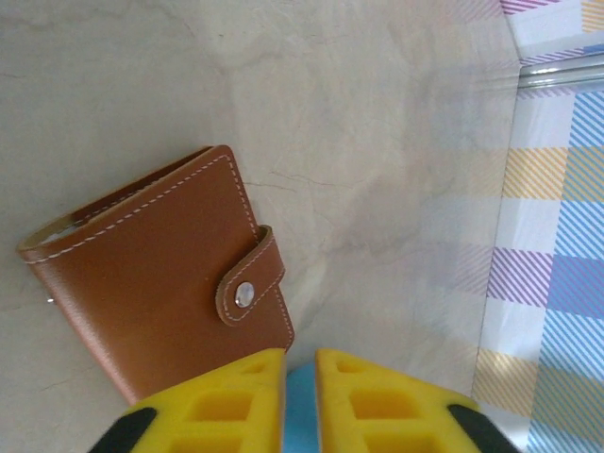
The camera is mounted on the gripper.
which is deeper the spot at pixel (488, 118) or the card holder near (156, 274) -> The spot at pixel (488, 118)
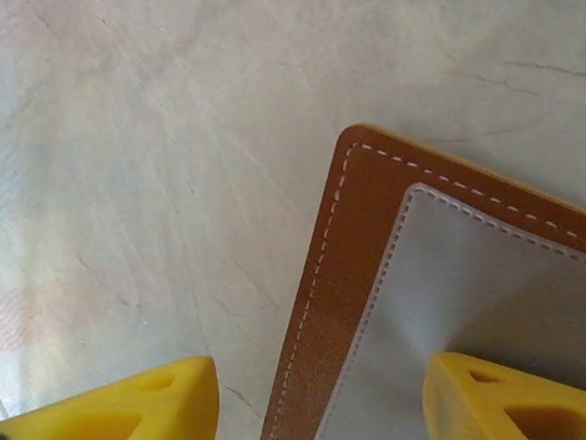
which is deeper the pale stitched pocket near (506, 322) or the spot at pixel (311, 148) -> The spot at pixel (311, 148)
